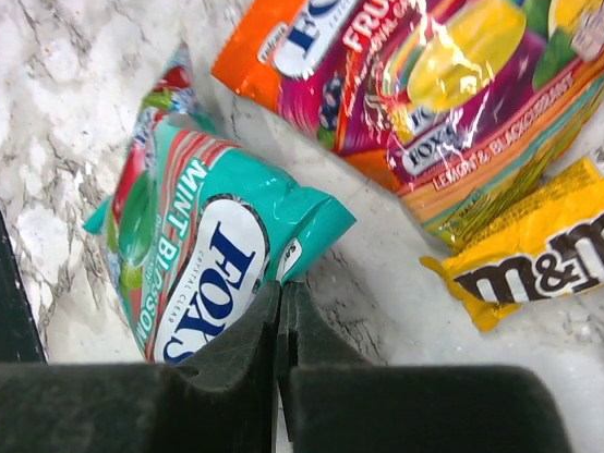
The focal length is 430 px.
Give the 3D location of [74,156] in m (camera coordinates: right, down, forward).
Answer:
(-0.153, -0.047, 0.288)

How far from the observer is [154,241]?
183 millimetres

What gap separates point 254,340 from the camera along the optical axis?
3.59 inches

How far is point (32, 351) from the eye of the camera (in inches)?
11.38

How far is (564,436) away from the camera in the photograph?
3.2 cm

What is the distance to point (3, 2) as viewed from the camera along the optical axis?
320mm

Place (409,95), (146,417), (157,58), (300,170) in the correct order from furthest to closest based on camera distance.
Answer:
(157,58)
(300,170)
(409,95)
(146,417)

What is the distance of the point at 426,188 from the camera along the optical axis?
18.6 centimetres

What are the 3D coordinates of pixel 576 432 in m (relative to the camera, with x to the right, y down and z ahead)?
(0.120, 0.090, 0.183)

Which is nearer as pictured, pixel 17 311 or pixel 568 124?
pixel 568 124

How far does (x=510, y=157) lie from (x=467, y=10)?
0.207 feet

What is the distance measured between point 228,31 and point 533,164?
183 millimetres

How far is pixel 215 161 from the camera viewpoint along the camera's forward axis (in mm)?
157

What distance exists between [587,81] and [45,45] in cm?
33.2

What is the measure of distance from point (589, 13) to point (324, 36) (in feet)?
0.354

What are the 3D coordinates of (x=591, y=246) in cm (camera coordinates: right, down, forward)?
(10.9, 0.8, 15.9)

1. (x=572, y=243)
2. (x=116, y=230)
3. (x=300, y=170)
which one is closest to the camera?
(x=572, y=243)

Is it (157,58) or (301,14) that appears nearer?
(301,14)

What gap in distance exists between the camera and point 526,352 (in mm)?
192

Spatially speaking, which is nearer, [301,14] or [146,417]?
[146,417]

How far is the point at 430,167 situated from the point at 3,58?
1.052 feet

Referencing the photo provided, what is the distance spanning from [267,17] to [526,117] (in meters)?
0.138

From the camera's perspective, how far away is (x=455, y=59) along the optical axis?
177mm
